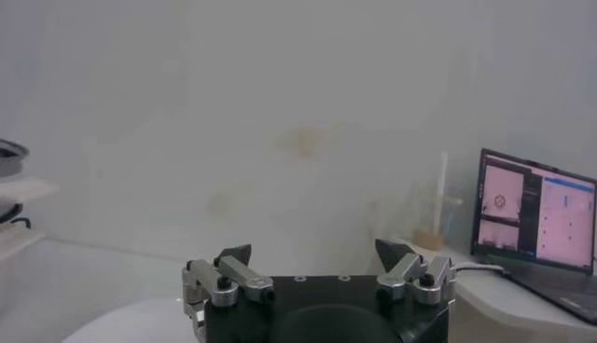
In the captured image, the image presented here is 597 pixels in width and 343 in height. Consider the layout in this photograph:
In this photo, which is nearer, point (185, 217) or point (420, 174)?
point (185, 217)

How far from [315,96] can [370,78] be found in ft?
0.46

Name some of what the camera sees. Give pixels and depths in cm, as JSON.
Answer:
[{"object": "laptop", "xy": [535, 210], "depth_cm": 76.2}]

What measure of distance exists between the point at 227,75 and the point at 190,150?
18.2cm

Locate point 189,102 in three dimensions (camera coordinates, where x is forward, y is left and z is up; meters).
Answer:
(0.659, 0.239, 0.160)

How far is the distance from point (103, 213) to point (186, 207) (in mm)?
171

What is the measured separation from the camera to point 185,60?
0.65 m

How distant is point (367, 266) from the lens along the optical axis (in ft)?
2.60

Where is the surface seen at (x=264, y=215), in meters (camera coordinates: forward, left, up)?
(0.720, 0.085, -0.090)

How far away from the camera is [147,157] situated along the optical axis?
65.7 centimetres

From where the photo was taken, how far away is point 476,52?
776 mm

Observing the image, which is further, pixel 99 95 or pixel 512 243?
pixel 512 243

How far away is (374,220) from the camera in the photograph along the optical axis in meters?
0.78

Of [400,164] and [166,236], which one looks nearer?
[166,236]

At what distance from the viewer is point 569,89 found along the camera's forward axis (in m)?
0.85

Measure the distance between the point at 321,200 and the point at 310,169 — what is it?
0.08 metres

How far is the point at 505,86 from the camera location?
2.640 feet

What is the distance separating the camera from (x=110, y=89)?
0.63m
